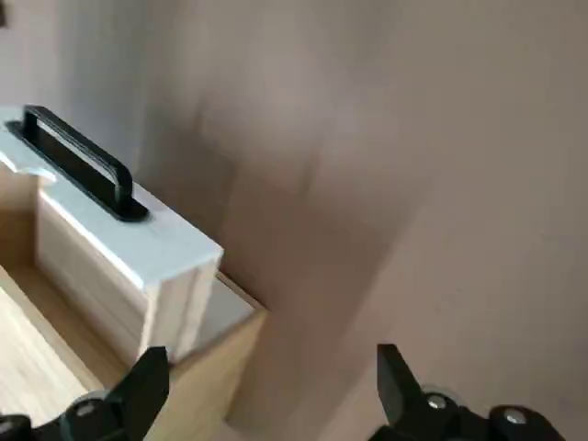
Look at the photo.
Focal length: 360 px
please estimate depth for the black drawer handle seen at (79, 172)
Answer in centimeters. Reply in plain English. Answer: The black drawer handle seen at (79, 172) appears at a camera distance of 31.8cm.
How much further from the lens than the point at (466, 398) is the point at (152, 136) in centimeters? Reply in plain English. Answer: The depth gap between the point at (466, 398) and the farther point at (152, 136) is 15.1cm.
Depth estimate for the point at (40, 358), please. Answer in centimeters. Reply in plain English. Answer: Along the camera's viewing axis, the point at (40, 358) is 34.3cm out.
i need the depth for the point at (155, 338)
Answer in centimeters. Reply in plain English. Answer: The depth of the point at (155, 338) is 30.1cm.
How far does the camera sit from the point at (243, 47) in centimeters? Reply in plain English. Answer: The photo places the point at (243, 47) at a depth of 37.1cm.
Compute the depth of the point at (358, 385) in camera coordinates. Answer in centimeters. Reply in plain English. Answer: Measured from the camera, the point at (358, 385) is 40.2cm away.
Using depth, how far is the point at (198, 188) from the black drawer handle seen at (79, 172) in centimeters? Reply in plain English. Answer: As the crow flies, the point at (198, 188) to the black drawer handle seen at (79, 172) is 16.1cm.
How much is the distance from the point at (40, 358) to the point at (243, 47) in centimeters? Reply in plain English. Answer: The distance separating the point at (40, 358) and the point at (243, 47) is roughly 37.2cm.
